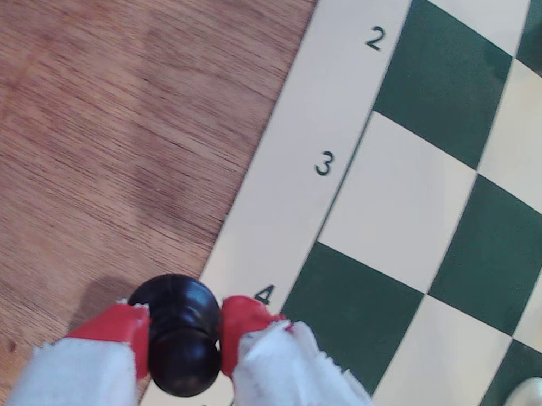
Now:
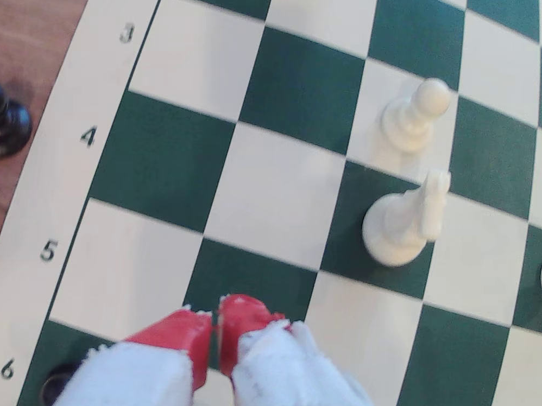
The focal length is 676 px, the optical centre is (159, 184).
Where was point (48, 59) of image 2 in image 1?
[216, 181]
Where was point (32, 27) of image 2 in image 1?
[198, 126]
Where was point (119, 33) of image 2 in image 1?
[315, 161]
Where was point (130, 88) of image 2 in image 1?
[321, 239]
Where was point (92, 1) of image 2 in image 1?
[283, 103]
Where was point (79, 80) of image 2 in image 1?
[253, 218]
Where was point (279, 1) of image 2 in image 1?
[494, 142]
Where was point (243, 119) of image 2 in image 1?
[424, 290]
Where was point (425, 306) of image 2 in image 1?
out of view
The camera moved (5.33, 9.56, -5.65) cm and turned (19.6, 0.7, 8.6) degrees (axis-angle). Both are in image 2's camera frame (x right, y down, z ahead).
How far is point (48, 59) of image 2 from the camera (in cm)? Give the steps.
Match in image 1: (216, 181)
Lens distortion: small
With the camera's turn undone = (216, 181) rotated by (-19.6, -0.7, -8.6) degrees = (228, 412)
Disparity in y = 412 - 59 = 353 px
Pixels from centre = 412 - 184 = 228 px
Depth = (focal length * move down - pixels from centre * move ahead) / disparity = (676 * 9.56 - 228 * (-5.65)) / 353 = (6462.56 - (-1288.2)) / 353 = 7750.76 / 353 = 22.0 cm
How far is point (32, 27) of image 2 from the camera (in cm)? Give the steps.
Match in image 1: (198, 126)
Lens distortion: too large to triangulate
Depth: about 22.2 cm
